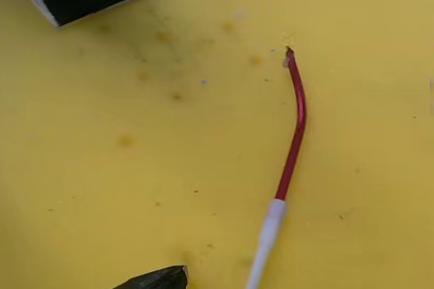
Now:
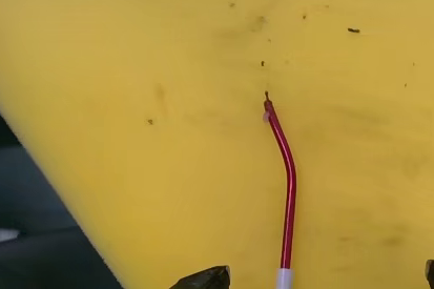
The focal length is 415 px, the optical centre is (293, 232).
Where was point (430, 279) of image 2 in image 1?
on the gripper
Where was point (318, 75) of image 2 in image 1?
out of view
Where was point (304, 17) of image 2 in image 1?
out of view
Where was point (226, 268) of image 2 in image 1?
on the gripper
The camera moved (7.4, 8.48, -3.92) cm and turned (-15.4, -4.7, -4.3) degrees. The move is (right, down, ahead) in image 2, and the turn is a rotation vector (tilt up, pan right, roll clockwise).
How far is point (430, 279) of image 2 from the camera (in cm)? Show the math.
In image 1: it moves with the camera, so can't triangulate
Estimated depth ≈ 10.6 cm
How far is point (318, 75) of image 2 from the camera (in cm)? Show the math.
In image 1: out of view, so can't triangulate
Estimated depth ≈ 15.0 cm
